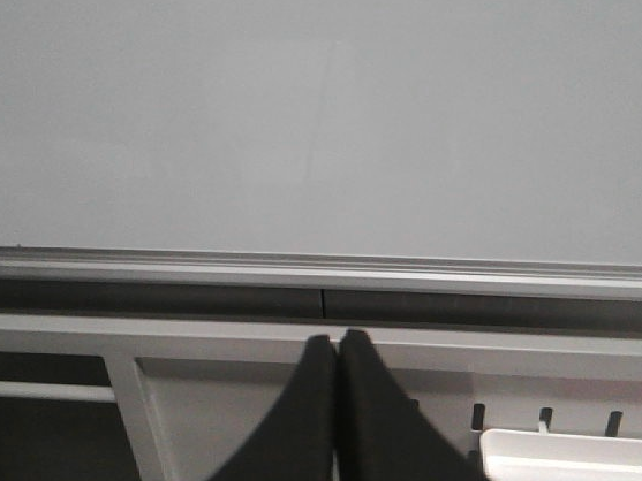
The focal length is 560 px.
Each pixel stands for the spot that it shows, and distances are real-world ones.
range pixel x=178, y=405 to pixel x=276, y=358:
9cm
which farther the board located at x=337, y=96 or pixel x=276, y=358:
pixel x=276, y=358
camera distance difference pixel x=7, y=265 vs pixel x=327, y=134:
6cm
less depth (pixel x=178, y=405 vs pixel x=334, y=201):
pixel x=334, y=201
line length pixel x=334, y=201 to the board located at x=337, y=96:
5cm
range to pixel x=315, y=280:
30cm
pixel x=565, y=394 depth estimate:
34cm
